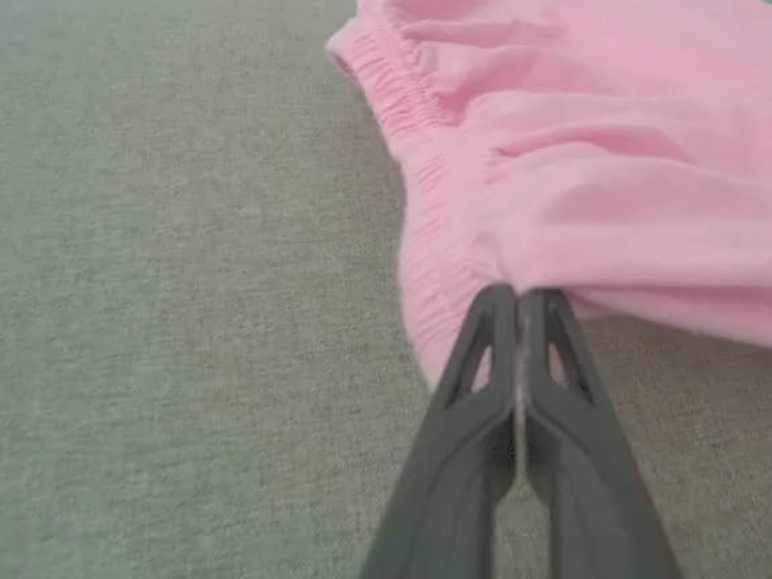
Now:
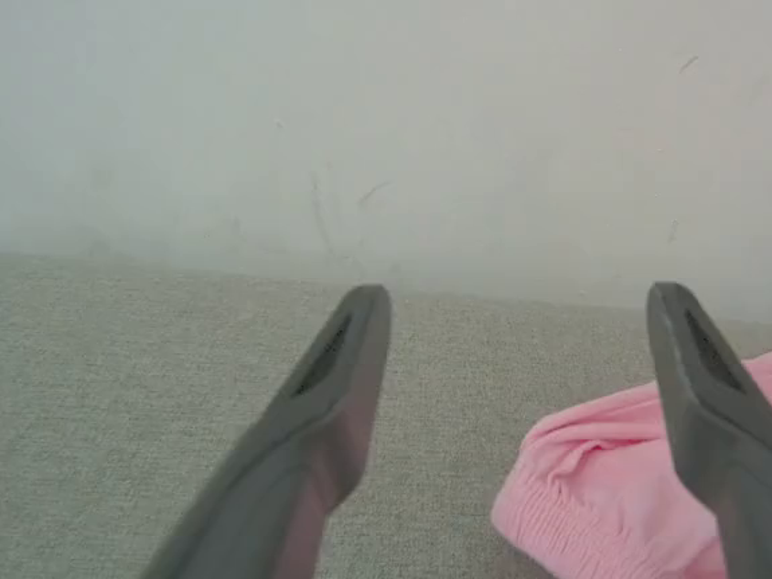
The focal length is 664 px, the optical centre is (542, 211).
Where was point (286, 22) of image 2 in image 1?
out of view
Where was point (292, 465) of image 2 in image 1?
on the gripper
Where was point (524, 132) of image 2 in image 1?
out of view
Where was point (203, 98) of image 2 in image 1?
out of view
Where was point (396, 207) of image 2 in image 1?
out of view
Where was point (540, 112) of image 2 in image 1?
out of view
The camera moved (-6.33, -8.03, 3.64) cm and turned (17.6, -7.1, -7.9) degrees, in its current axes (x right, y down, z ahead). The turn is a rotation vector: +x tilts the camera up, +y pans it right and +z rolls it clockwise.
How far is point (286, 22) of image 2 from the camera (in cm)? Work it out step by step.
Match in image 1: out of view, so can't triangulate
Estimated depth ~ 41.4 cm
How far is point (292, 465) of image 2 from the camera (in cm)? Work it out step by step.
Match in image 1: it moves with the camera, so can't triangulate
Estimated depth ~ 7.3 cm
